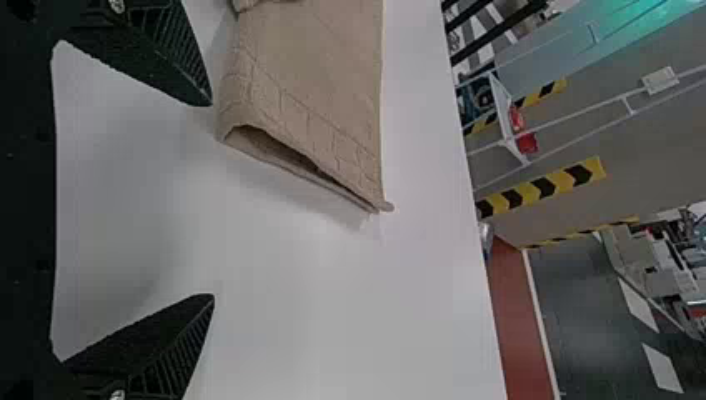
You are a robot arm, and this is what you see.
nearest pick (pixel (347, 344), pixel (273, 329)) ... pixel (273, 329)
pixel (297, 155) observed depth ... 0.274 metres
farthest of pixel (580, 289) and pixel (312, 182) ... pixel (580, 289)
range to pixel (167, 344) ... 0.136 metres
